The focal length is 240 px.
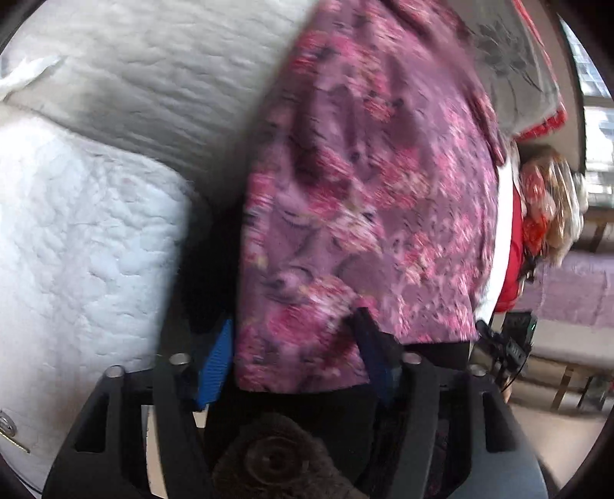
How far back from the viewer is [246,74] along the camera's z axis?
0.103 metres

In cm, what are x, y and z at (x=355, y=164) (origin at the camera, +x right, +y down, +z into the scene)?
(3.2, -5.2, 13.1)

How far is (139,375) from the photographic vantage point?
64 millimetres

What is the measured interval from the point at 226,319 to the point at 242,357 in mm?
21

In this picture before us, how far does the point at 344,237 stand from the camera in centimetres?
12.5

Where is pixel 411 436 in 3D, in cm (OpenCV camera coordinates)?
(2.8, 4.7, 4.1)

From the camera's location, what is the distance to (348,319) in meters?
0.118

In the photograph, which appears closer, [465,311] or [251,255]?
[251,255]

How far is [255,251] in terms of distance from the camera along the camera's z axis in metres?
0.108

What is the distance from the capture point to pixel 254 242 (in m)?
0.108

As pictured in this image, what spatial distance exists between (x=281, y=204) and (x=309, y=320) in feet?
0.193

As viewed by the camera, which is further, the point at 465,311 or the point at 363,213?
the point at 465,311

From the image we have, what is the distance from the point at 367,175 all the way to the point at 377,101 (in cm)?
6.0

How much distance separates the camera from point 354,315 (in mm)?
114

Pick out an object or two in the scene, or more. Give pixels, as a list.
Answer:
- white quilted cover (85, 246)

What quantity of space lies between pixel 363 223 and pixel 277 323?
2.87 inches

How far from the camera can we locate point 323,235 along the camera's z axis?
0.121m

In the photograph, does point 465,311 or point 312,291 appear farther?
point 465,311
